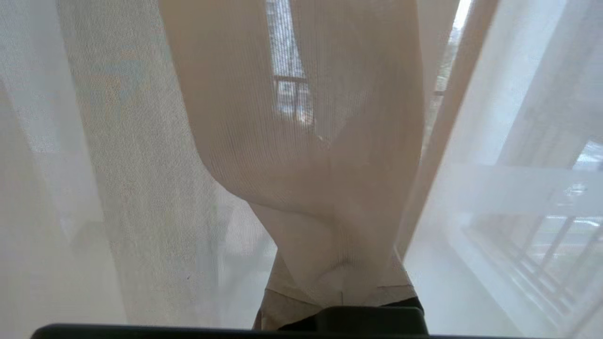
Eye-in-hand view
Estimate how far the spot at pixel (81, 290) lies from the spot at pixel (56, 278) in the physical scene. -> ~3.0 cm
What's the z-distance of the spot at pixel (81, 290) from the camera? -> ~36.0 cm
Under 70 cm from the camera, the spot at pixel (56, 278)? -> Yes
